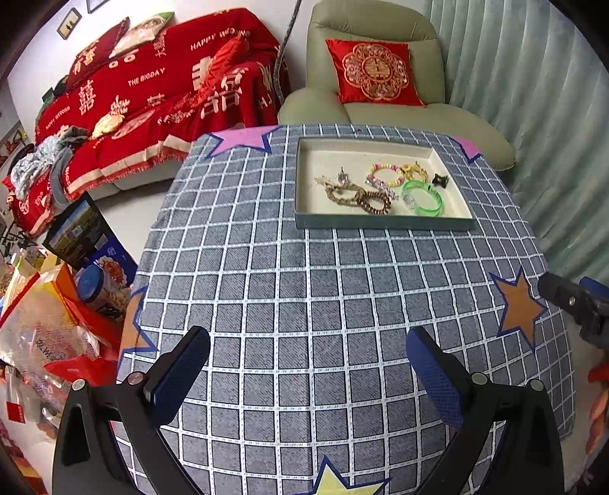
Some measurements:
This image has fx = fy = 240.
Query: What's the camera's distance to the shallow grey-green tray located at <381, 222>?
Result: Around 32.3 cm.
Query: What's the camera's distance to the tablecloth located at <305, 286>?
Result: Around 28.9 cm.
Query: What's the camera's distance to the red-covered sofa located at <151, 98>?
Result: Around 106.3 cm.
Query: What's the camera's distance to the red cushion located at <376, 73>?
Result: Around 80.8 cm.
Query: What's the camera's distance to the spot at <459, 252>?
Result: Around 30.9 cm.
